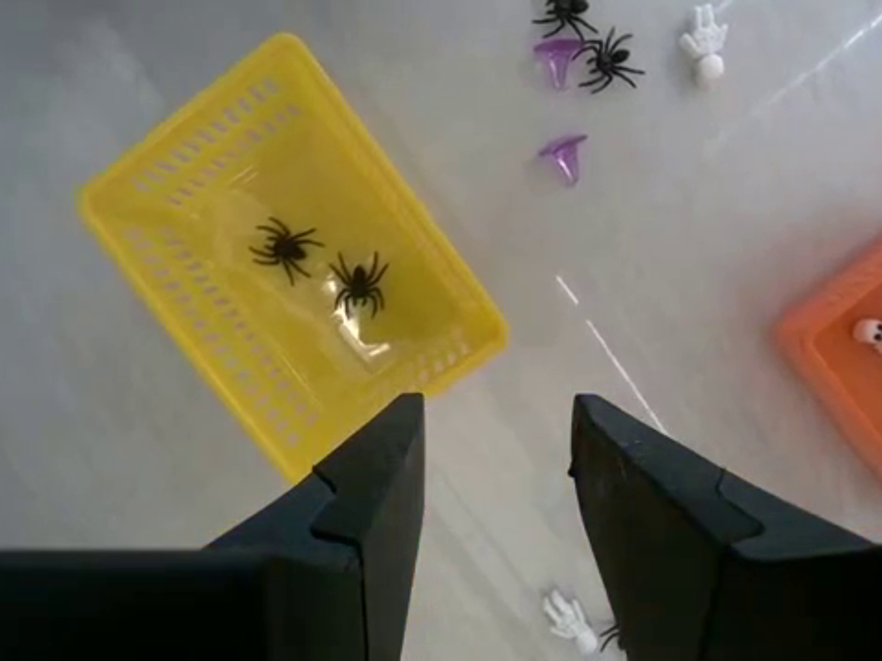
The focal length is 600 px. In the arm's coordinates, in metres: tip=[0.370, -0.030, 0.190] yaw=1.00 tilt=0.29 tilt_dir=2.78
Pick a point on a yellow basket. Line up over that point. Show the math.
Yellow basket: pixel (265, 153)
Going straight down, the gripper lands at: (503, 349)
Gap right in the picture ≈ -0.113 m
Gap up in the picture ≈ 0.088 m
Picture right, in the arm's axes = (cos(yaw), sin(yaw)) = (cos(1.00), sin(1.00)) = (0.540, 0.841)
Picture up, in the arm's axes = (-sin(yaw), cos(yaw)) = (-0.841, 0.540)
Move = gap right × picture right + gap up × picture up = -0.113 × (0.540, 0.841) + 0.088 × (-0.841, 0.540) = (-0.135, -0.048) m
Goal = tip + move = (0.370, -0.030) + (-0.135, -0.048) = (0.235, -0.078) m
Length of the move = √((-0.135)² + (-0.048)²) = 0.143 m
Lined up to begin with (within 0.02 m)? 0.143 ≥ 0.02, so no
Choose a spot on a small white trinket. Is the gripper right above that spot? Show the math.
Small white trinket: pixel (702, 43)
Going straight down, the gripper lands at: (503, 349)
Gap right in the picture ≈ 0.094 m
Gap up in the picture ≈ 0.141 m
Picture right, in the arm's axes = (cos(yaw), sin(yaw)) = (cos(1.00), sin(1.00)) = (0.540, 0.841)
Picture up, in the arm's axes = (-sin(yaw), cos(yaw)) = (-0.841, 0.540)
Move = gap right × picture right + gap up × picture up = 0.094 × (0.540, 0.841) + 0.141 × (-0.841, 0.540) = (-0.068, 0.155) m
Goal = tip + move = (0.370, -0.030) + (-0.068, 0.155) = (0.302, 0.125) m
Length of the move = √((-0.068)² + 0.155²) = 0.169 m
Lined up (within 0.02 m)? 0.169 ≥ 0.02, so no
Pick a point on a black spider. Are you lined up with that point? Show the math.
Black spider: pixel (359, 281)
Going straight down, the gripper lands at: (503, 349)
Gap right in the picture ≈ -0.069 m
Gap up in the picture ≈ 0.027 m
Picture right, in the arm's axes = (cos(yaw), sin(yaw)) = (cos(1.00), sin(1.00)) = (0.540, 0.841)
Picture up, in the arm's axes = (-sin(yaw), cos(yaw)) = (-0.841, 0.540)
Move = gap right × picture right + gap up × picture up = -0.069 × (0.540, 0.841) + 0.027 × (-0.841, 0.540) = (-0.060, -0.043) m
Goal = tip + move = (0.370, -0.030) + (-0.060, -0.043) = (0.310, -0.073) m
Length of the move = √((-0.060)² + (-0.043)²) = 0.074 m
Lined up (within 0.02 m)? 0.074 ≥ 0.02, so no
